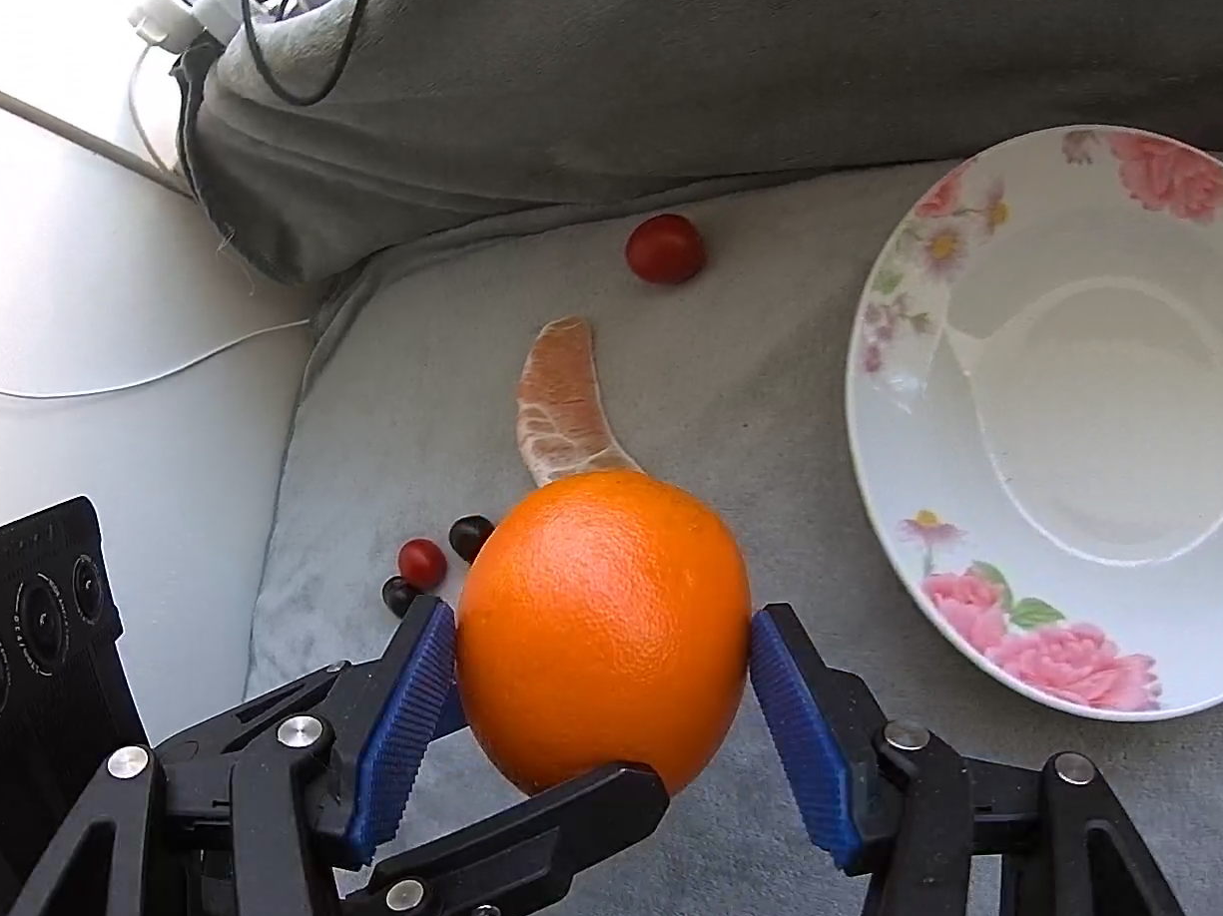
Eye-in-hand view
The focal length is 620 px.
The distance of the white floral-rimmed bowl at <1110, 418> from the small red tomato at <667, 247> is about 181 mm.
The small red tomato at <667, 247> is roughly 33 mm across.
